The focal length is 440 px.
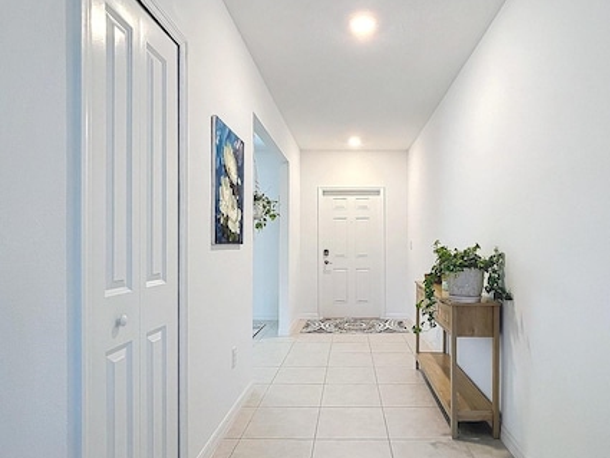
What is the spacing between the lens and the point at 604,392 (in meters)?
1.36

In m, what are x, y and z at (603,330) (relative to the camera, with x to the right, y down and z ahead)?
(1.02, 0.35, 1.38)

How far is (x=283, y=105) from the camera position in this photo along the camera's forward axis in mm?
4418

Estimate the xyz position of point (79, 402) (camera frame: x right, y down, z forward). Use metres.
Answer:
(-0.59, 0.47, 1.24)

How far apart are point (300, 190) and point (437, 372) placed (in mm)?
3791

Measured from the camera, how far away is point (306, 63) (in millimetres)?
3381

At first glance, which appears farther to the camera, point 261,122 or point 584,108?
point 261,122

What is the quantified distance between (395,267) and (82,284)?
17.7ft

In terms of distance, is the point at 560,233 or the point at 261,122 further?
the point at 261,122

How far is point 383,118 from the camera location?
4714 millimetres

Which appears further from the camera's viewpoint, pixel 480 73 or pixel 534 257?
pixel 480 73

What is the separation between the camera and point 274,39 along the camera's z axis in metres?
3.01

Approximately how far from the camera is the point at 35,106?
1.10m

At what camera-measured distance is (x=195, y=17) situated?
218cm

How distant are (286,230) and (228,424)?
2.93m

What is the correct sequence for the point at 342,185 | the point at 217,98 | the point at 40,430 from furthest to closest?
1. the point at 342,185
2. the point at 217,98
3. the point at 40,430

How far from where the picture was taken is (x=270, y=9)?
8.64ft

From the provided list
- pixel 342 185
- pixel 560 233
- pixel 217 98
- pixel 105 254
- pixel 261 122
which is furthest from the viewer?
pixel 342 185

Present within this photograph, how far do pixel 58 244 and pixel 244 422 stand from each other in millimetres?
1929

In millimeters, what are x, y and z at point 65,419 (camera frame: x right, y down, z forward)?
(-610, 495, 1204)

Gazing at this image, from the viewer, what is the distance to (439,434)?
95.5 inches

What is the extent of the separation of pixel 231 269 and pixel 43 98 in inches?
68.3

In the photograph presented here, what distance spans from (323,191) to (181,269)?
455 centimetres
